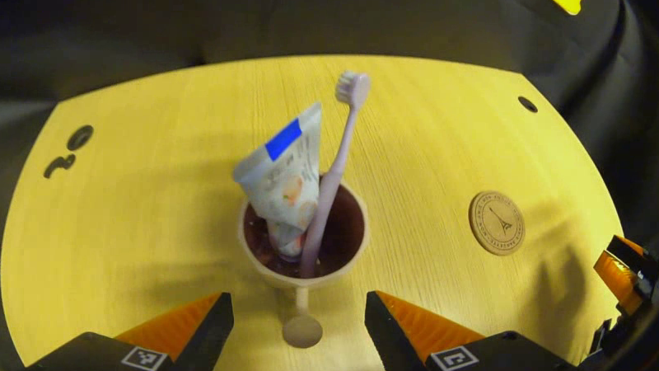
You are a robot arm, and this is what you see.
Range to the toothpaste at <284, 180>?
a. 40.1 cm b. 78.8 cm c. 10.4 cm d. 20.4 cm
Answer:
c
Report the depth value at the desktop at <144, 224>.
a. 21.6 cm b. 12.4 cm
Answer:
a
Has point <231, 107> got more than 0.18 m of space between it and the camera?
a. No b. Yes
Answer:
b
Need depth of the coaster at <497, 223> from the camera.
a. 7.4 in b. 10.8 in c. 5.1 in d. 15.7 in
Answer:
b
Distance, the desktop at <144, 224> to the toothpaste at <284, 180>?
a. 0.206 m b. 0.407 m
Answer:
a
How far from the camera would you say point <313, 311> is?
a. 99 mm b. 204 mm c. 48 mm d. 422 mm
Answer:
b
